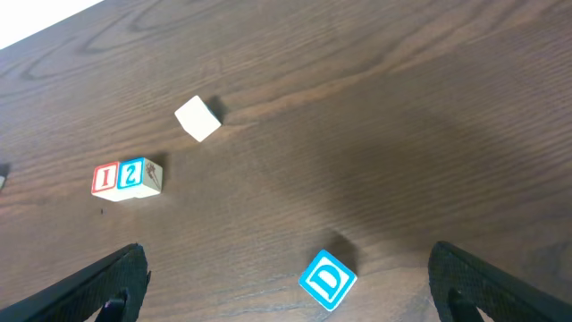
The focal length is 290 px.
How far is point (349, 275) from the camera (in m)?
0.20
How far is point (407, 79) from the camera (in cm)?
27.6
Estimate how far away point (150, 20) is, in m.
0.42
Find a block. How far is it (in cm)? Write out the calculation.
Pixel: (328, 278)
Endpoints: (309, 265), (345, 295)
Span in pixels = √((345 - 309)² + (295 - 265)²) = 47 px
Actual span ≈ 3.0 cm
Depth = focal length · actual span / span in pixels = 290 · 3.0 / 47 = 18.5 cm
